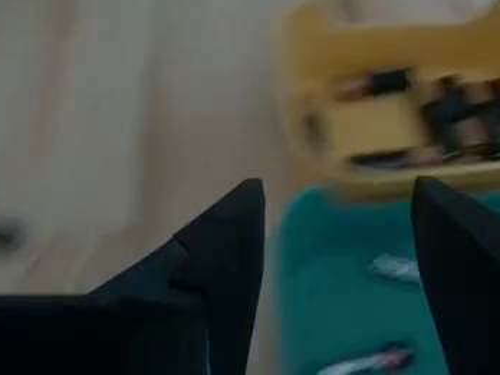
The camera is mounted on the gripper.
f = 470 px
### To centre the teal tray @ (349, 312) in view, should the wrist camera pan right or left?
right

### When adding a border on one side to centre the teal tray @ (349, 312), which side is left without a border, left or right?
left

